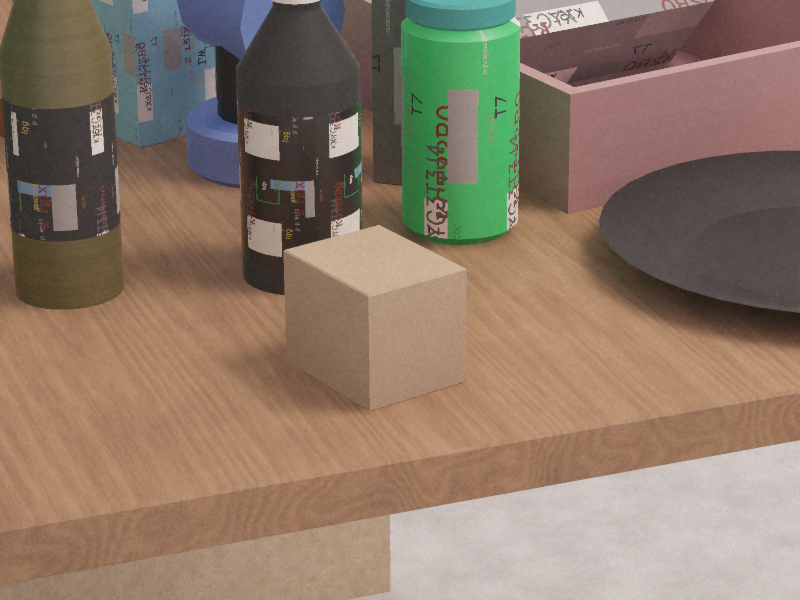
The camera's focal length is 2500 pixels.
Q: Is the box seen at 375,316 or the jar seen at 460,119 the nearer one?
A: the box
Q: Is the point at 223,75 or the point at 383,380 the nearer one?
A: the point at 383,380
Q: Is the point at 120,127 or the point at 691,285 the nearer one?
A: the point at 691,285
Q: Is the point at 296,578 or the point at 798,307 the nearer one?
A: the point at 798,307
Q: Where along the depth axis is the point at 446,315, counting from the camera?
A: about 1.25 metres
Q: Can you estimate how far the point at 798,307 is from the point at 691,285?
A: about 0.06 metres
